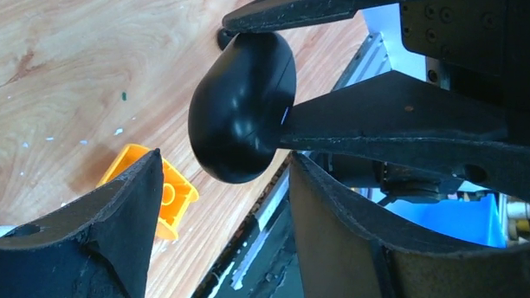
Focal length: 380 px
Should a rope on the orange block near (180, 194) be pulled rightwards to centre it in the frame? Yes
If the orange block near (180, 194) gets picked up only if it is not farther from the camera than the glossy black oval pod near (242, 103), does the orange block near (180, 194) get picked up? No
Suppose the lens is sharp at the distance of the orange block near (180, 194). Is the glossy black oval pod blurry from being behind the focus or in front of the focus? In front of the focus
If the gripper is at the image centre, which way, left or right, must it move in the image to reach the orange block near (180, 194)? Left
